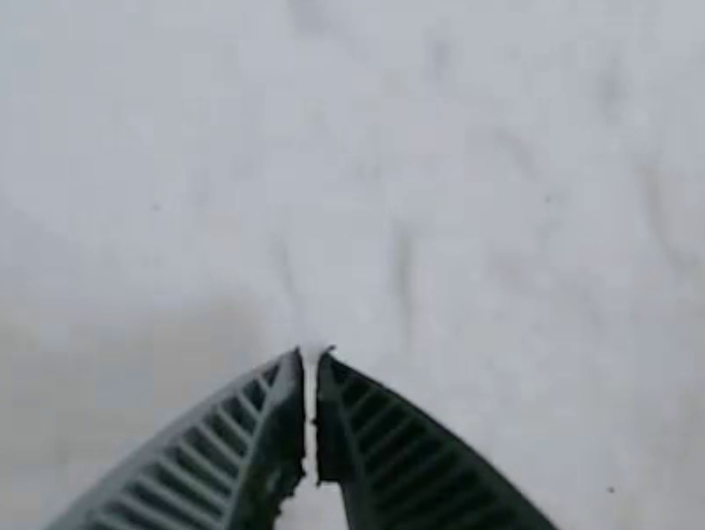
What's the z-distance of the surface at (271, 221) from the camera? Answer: 13.4 cm
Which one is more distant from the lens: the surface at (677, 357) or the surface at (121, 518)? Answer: the surface at (677, 357)
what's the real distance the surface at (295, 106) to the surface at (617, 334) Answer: 6.7 cm
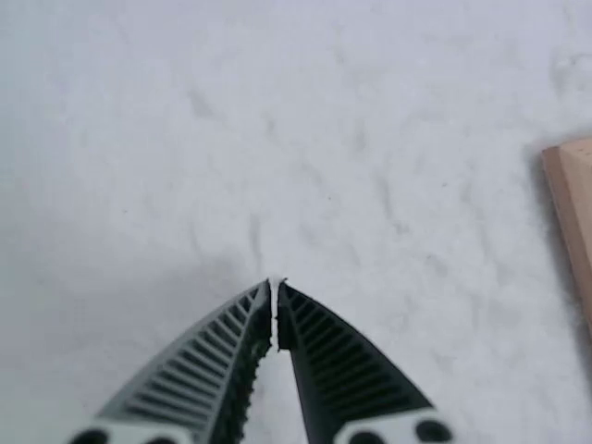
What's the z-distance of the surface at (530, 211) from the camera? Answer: 13.9 cm
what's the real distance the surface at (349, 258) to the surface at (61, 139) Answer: 9.9 cm
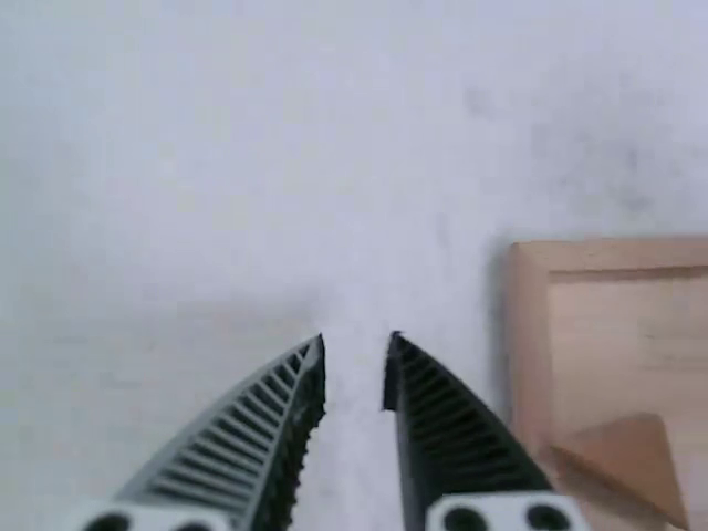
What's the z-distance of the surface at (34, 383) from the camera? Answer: 15.2 cm
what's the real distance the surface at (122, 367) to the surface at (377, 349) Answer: 7.8 cm
